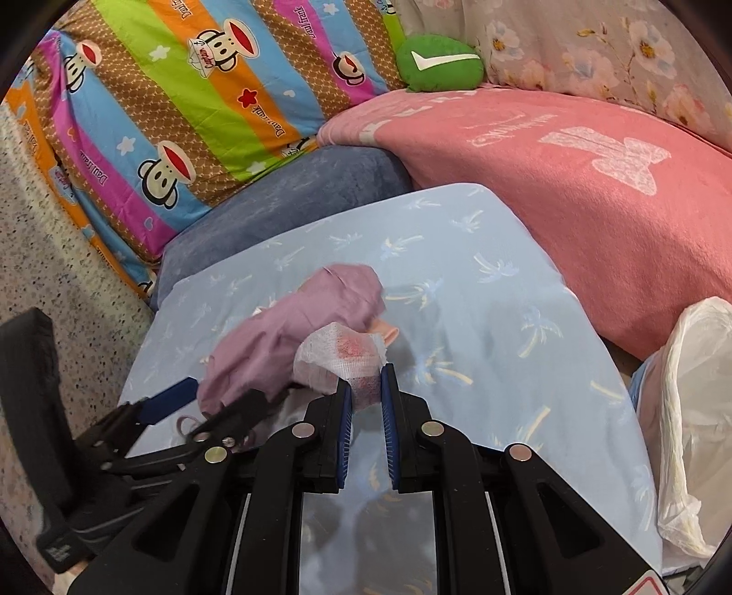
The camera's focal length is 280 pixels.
What's the depth of pixel (x=400, y=128) in this frame, in cm?
approx. 57.2 centimetres
Find the distance between pixel (x=455, y=353) and pixel (x=379, y=457). Answer in cm.
approx. 10.1 centimetres
Camera-to-pixel (x=320, y=351) range, in cm?
approx. 12.5 centimetres
Tell me the distance from the viewpoint to pixel (x=379, y=457). Answer in cm.
approx. 18.2 centimetres
Where along the depth axis is pixel (x=455, y=353), counting from the camera, in cm?
approx. 21.9 centimetres
